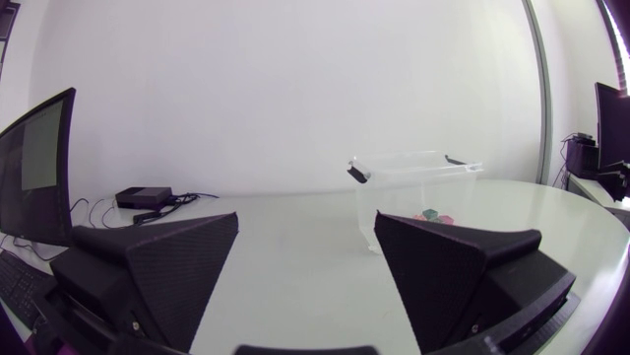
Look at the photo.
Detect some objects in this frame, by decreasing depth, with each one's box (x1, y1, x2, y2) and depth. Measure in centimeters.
1. black cable: [133, 193, 210, 226], 77.8 cm
2. black box: [115, 187, 172, 211], 65.4 cm
3. clear plastic bin: [348, 151, 482, 253], 36.3 cm

